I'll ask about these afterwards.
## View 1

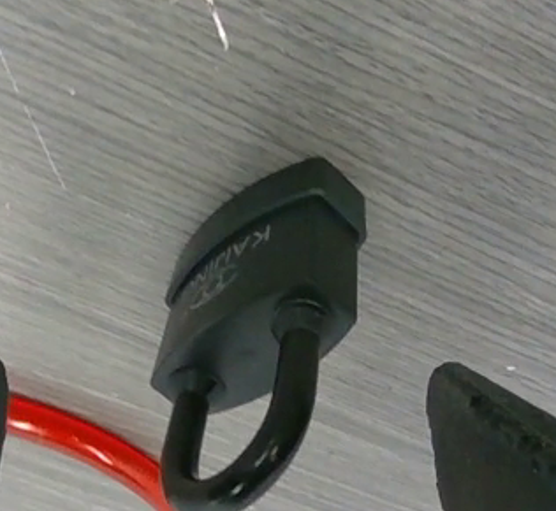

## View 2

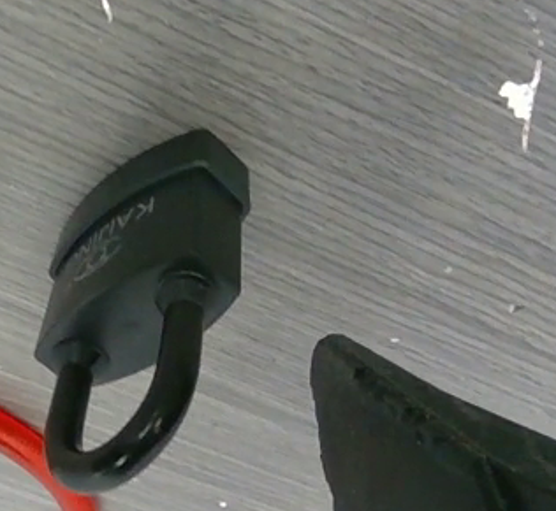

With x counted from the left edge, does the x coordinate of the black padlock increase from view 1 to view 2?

No.

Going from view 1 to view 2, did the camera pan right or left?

Right.

